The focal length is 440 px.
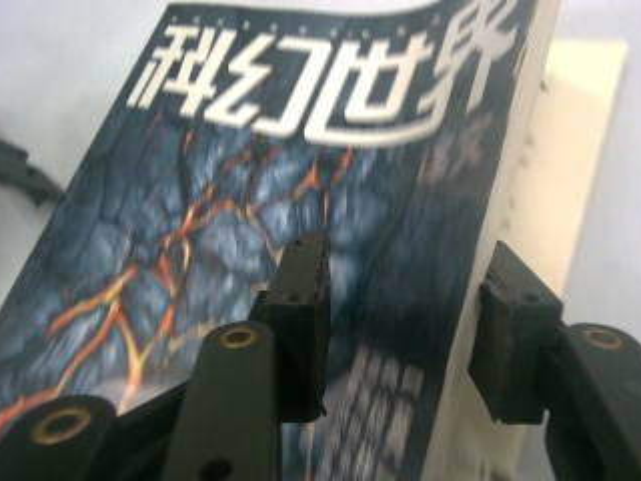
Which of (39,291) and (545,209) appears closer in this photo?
(545,209)

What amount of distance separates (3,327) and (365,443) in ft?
0.562

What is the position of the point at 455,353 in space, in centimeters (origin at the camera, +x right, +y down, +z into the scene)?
(2.7, 2.2, 8.4)

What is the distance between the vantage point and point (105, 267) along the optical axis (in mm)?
180

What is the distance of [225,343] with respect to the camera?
0.072 metres

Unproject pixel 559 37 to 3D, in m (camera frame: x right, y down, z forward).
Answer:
(0.079, -0.067, 0.137)

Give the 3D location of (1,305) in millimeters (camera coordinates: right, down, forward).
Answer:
(-139, 28, 200)

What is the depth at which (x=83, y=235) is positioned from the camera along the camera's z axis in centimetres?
19.0

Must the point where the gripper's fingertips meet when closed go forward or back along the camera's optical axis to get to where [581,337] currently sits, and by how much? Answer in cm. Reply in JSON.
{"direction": "back", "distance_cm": 4.5}

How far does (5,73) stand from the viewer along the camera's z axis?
0.877ft

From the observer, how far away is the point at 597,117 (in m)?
0.125

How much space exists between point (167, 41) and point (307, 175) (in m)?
0.110

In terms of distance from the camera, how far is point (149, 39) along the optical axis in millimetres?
229

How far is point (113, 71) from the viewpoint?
9.11 inches

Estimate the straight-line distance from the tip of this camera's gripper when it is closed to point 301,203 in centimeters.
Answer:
5.2

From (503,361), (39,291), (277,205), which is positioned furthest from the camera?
(39,291)

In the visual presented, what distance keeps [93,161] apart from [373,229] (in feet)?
0.464

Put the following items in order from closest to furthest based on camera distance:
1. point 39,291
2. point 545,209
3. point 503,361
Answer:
point 503,361 < point 545,209 < point 39,291

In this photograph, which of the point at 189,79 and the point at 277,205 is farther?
the point at 189,79

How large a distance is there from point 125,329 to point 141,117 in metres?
0.094

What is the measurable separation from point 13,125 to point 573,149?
27.3 centimetres

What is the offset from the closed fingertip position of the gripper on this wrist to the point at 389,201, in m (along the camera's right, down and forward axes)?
(0.004, -0.018, 0.019)

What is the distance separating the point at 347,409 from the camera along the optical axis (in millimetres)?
107

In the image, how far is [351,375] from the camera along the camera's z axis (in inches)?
4.39

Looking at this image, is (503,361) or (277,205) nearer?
(503,361)

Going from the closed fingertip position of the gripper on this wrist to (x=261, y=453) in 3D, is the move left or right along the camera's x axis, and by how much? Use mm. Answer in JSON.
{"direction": "left", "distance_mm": 24}

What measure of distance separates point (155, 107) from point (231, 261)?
0.089 m
